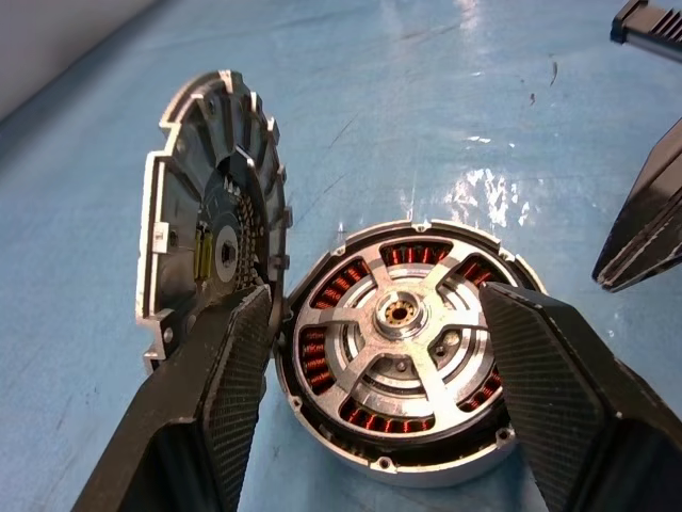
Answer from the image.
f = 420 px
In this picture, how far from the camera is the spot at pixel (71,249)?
Depth: 10.8 inches.
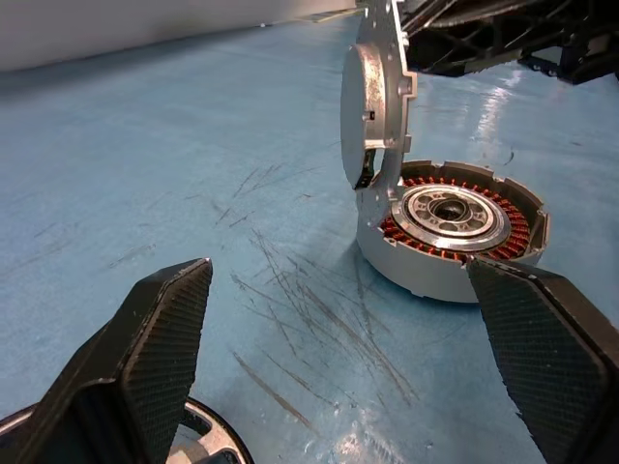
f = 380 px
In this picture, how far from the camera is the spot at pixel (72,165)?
Depth: 10.9 inches.
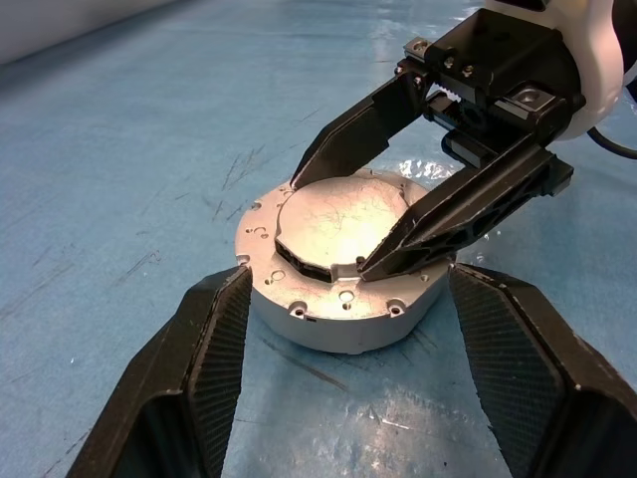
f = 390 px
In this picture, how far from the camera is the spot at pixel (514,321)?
Depth: 2.9 inches.
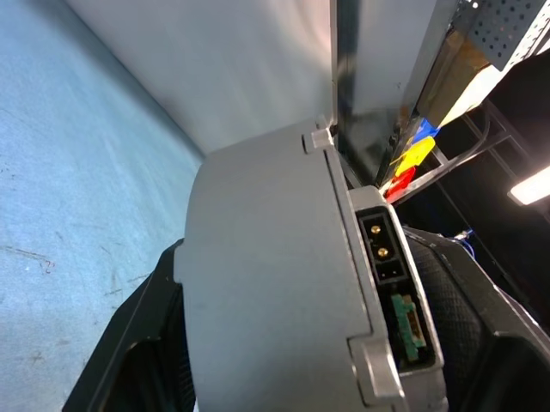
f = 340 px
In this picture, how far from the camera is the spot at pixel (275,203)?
Depth: 2.7 inches.
